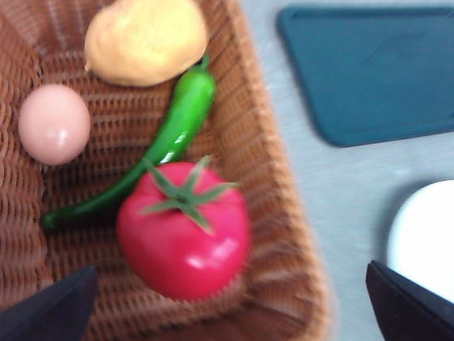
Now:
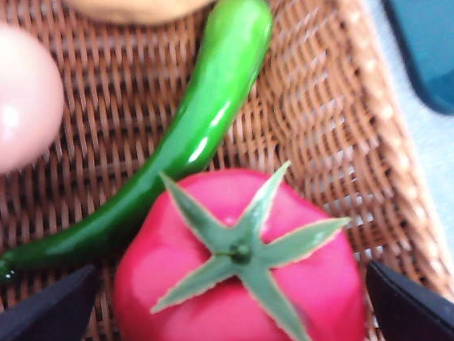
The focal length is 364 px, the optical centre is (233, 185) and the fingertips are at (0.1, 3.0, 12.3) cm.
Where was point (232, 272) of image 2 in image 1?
[176, 206]
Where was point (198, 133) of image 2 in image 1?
[167, 147]
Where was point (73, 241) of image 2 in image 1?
[93, 205]
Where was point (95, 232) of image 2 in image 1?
[105, 199]
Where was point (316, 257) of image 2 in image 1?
[221, 201]
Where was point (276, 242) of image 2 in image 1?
[200, 194]
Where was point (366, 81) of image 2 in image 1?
[259, 122]
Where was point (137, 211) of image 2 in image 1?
[129, 187]
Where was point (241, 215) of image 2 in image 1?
[183, 181]
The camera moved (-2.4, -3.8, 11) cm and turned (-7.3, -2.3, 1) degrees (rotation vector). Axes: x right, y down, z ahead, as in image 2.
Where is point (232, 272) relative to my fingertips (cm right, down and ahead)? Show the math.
Same point in image 1: (176, 206)
Lens distortion: small
With the camera's turn undone = (176, 206) rotated by (7.3, 2.3, -1) degrees = (191, 160)
Parallax in y = 160 - 272 = -112 px
Pixels from centre = 160 - 185 = -25 px
Depth = (focal length * move down - pixels from centre * move ahead) / parallax = (364 * (-3.8) - (-25) * 11) / (-112) = (-1383.2 - (-275)) / (-112) = -1108.2 / (-112) = 9.9 cm
Right of the camera = (x - centre x) * depth / focal length = (232 - 233) * 9.9 / 364 = 0.0 cm
Down from the camera = (y - centre y) * depth / focal length = (272 - 185) * 9.9 / 364 = 2.4 cm
Offset = (right, down, depth) - fingertips = (0.0, 2.4, 9.9) - (0.1, 3.0, 12.3) = (-0.1, -0.6, -2.4) cm
If I closed now, would that point be between the fingertips? maybe
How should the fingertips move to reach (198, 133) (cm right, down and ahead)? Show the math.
Same point in image 1: (167, 147)
Lens distortion: small
With the camera's turn undone = (167, 147) rotated by (7.3, 2.3, -1) degrees = (180, 101)
Parallax in y = 101 - 133 = -32 px
Pixels from centre = 101 - 185 = -84 px
Depth = (focal length * move down - pixels from centre * move ahead) / parallax = (364 * (-3.8) - (-84) * 11) / (-32) = (-1383.2 - (-924)) / (-32) = -459.2 / (-32) = 14.3 cm
Right of the camera = (x - centre x) * depth / focal length = (198 - 233) * 14.3 / 364 = -1.4 cm
Down from the camera = (y - centre y) * depth / focal length = (133 - 185) * 14.3 / 364 = -2.0 cm
Offset = (right, down, depth) - fingertips = (-1.4, -2.0, 14.3) - (0.1, 3.0, 12.3) = (-1.5, -5.0, 2.0) cm
If I closed now, would that point be between the fingertips? no
